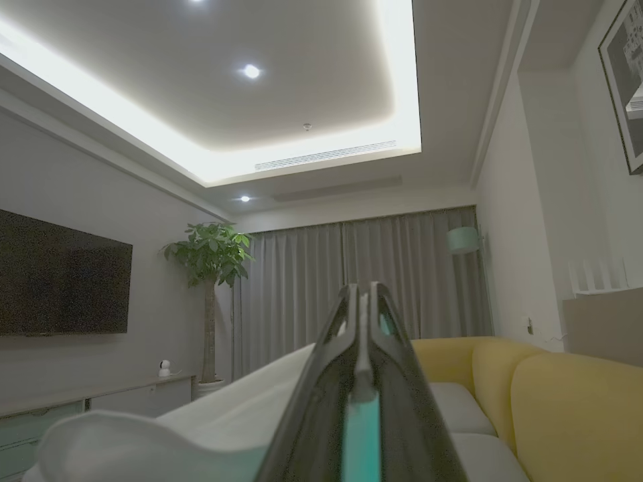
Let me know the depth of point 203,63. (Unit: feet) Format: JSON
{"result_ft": 7.7}
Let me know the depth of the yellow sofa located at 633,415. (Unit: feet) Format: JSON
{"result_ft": 1.5}
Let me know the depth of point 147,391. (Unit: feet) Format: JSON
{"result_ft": 8.0}
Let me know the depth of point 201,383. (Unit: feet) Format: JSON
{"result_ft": 10.2}
